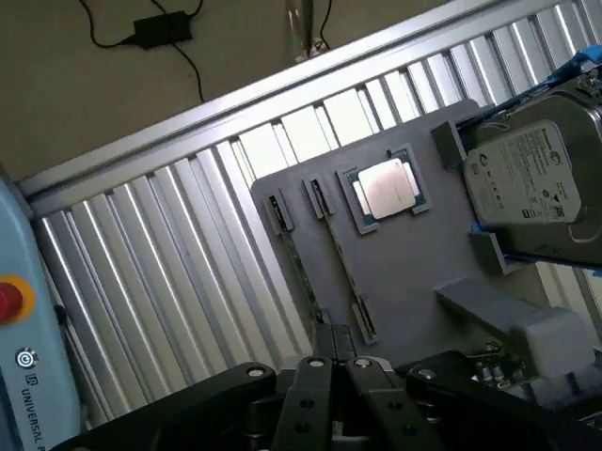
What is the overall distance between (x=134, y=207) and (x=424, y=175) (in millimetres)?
256

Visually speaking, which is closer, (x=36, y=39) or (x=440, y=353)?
(x=440, y=353)

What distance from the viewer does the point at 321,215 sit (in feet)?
0.97

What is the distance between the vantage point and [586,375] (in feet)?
1.09

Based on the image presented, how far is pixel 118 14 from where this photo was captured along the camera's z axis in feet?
3.85

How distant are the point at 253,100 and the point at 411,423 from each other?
0.979ft

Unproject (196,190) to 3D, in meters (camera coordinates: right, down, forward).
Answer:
(-0.092, -0.035, 0.329)

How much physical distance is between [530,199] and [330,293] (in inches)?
6.57

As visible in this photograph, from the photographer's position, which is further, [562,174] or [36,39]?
[36,39]

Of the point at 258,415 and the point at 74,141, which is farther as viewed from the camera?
the point at 74,141

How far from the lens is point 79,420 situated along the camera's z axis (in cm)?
29.9

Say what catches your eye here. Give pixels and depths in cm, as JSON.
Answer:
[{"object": "CPU chip", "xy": [388, 186], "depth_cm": 30.4}, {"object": "teach pendant", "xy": [23, 338], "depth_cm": 28.8}, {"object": "grey holder plate", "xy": [414, 272], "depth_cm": 31.9}, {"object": "hard drive", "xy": [536, 178], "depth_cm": 22.2}, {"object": "ram", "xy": [299, 272], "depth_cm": 30.9}]

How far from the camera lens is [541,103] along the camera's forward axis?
0.650ft

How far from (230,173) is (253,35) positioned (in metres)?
1.01

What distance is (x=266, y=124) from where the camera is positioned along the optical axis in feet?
1.07

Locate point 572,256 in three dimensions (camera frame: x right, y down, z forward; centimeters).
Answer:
(16.3, 1.6, 21.9)

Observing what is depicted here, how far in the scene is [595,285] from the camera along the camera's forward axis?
0.33m

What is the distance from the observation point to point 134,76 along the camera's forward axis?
3.872ft
